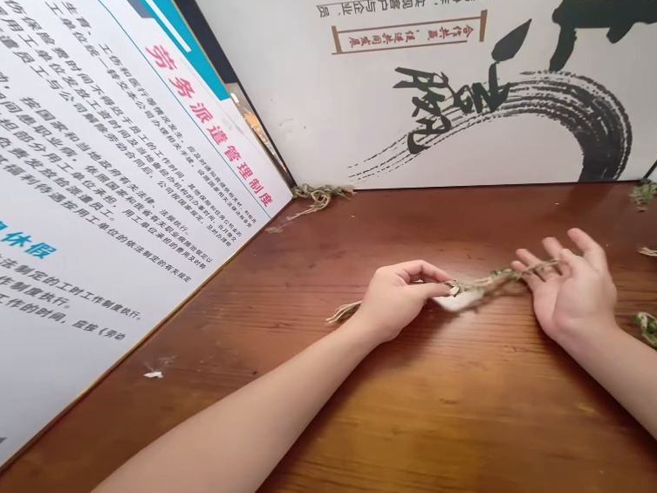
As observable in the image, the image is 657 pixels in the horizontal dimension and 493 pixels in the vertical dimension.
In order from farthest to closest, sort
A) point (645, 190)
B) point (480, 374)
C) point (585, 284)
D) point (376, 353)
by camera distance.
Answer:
point (645, 190) → point (376, 353) → point (480, 374) → point (585, 284)

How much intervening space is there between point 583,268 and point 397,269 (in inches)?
7.30

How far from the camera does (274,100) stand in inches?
19.97

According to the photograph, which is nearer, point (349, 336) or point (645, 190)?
point (349, 336)

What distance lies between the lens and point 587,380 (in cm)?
19.1

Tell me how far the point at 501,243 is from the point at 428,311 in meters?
0.191

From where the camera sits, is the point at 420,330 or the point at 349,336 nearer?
the point at 349,336

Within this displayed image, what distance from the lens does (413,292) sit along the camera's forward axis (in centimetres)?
25.3

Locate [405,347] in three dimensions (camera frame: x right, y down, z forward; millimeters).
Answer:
(83, 148, 284)

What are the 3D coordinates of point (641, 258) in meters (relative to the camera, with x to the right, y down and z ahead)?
(0.415, 0.019, 0.274)

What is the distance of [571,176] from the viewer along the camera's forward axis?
45.7cm

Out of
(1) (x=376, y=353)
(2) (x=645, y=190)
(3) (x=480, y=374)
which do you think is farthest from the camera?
(2) (x=645, y=190)

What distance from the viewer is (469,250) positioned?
376mm

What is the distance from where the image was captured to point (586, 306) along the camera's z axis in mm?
189

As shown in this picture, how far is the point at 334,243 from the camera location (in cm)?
47.7

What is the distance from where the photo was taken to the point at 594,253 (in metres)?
0.235

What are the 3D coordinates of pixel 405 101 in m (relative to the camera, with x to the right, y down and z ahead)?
(0.122, -0.304, 0.441)

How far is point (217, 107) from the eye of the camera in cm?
47.5

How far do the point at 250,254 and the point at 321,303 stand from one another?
0.195 meters

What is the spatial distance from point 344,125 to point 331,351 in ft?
1.580

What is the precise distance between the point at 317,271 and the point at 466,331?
238 mm

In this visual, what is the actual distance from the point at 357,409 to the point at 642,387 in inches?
9.57

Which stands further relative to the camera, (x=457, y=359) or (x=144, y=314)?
(x=144, y=314)
